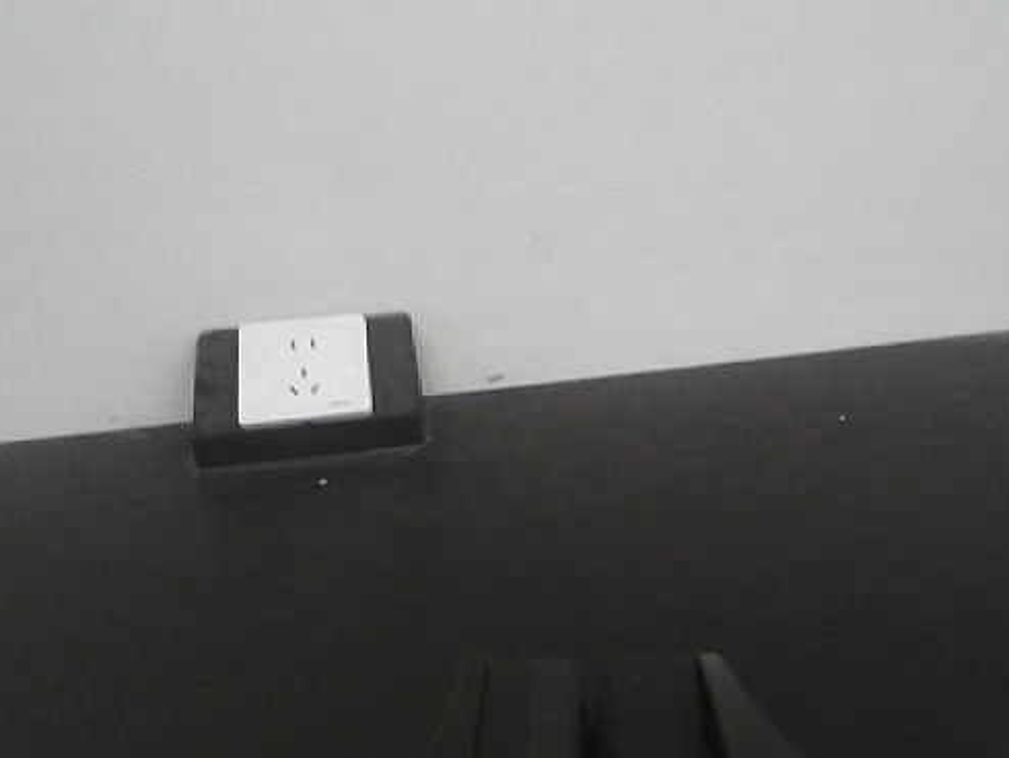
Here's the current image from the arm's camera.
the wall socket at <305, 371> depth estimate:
69 cm
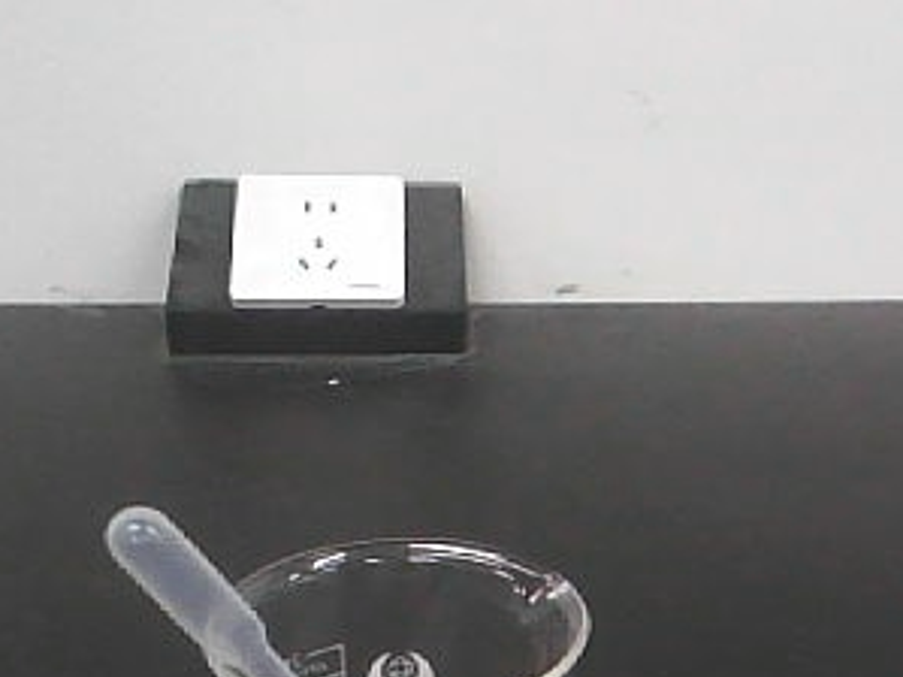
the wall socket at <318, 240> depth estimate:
77 cm
